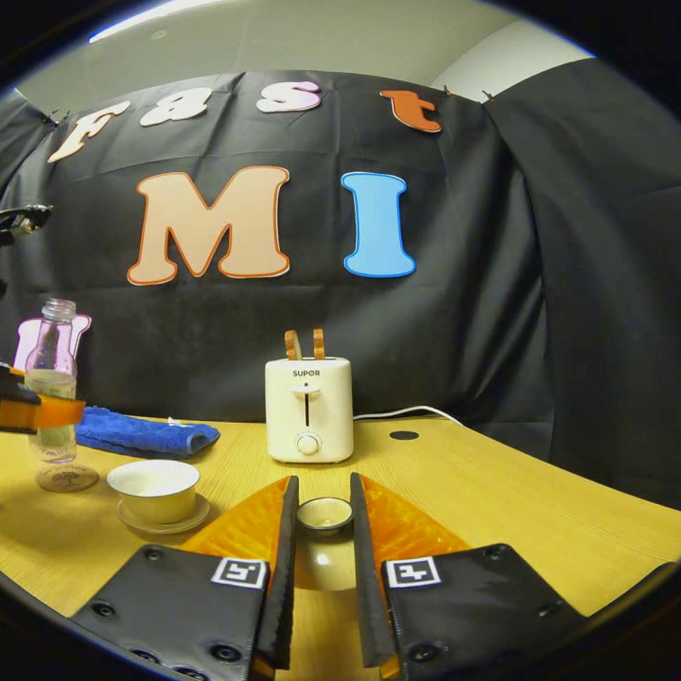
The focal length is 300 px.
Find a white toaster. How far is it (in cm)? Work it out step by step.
Location: (309, 384)
Edge pixels: (266, 412), (352, 409)
Size in the image = √((352 - 266)² + (412 - 409)²) = 86 px
Actual size ≈ 12.8 cm
Depth = focal length · actual size / size in the image = 300 · 12.8 / 86 = 44.7 cm
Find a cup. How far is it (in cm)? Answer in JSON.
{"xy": [153, 483], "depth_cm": 23.8}
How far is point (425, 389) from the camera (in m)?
0.69
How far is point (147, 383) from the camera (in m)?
0.65
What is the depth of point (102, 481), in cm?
28.0
